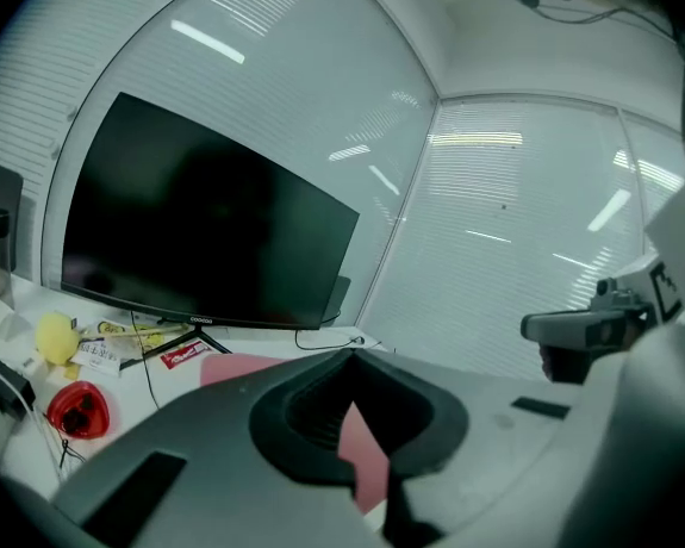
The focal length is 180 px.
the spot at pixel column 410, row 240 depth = 34.2 inches
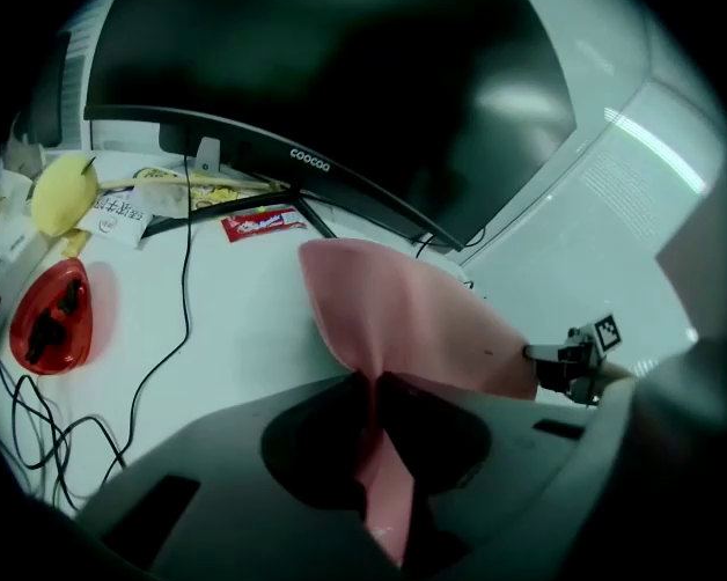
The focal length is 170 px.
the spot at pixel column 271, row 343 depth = 5.8 inches
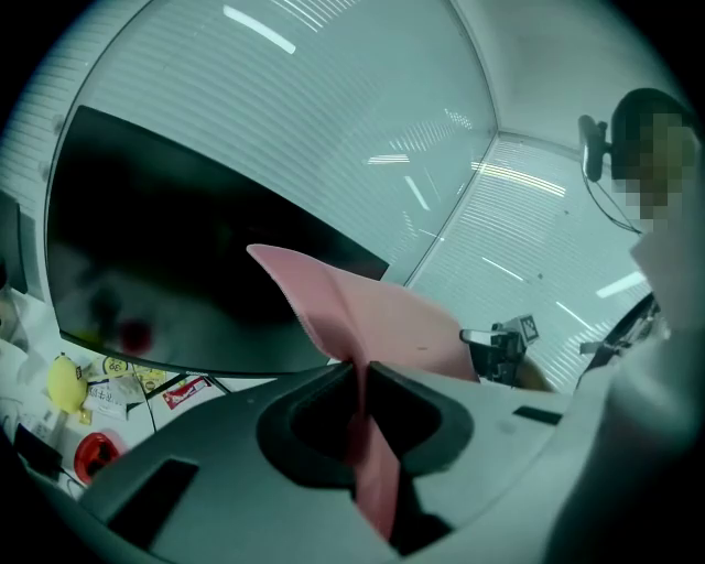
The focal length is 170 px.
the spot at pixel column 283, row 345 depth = 12.4 inches
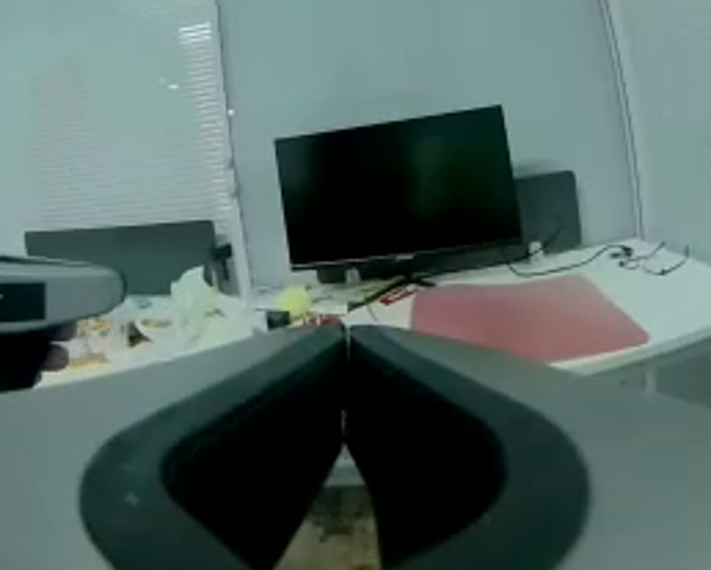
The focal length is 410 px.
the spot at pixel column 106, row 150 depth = 49.1 inches
